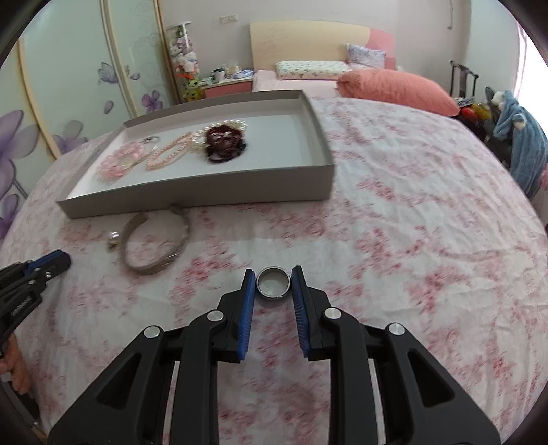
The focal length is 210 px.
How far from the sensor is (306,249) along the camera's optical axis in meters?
0.14

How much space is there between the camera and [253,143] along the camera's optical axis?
0.23 metres

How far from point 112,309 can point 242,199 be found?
0.451ft

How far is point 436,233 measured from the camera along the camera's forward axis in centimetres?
13.8

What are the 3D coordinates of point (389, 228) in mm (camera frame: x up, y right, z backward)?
(-5, 89, -146)

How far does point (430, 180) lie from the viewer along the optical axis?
7.05 inches

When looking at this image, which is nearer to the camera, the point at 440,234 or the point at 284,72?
the point at 440,234

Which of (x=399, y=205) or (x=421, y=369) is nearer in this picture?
(x=421, y=369)

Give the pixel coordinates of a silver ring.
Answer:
(273, 282)

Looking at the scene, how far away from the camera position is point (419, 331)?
0.310 ft

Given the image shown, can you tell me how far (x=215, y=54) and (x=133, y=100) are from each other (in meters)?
0.99

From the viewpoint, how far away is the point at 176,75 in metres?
1.58

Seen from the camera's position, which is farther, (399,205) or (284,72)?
(284,72)

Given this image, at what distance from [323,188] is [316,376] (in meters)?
0.13

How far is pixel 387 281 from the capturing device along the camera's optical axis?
0.12m

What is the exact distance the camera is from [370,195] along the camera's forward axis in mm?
169

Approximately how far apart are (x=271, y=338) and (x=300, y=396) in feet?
0.13

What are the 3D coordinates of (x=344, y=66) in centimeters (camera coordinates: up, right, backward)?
(139.0, 63.3, -142.7)
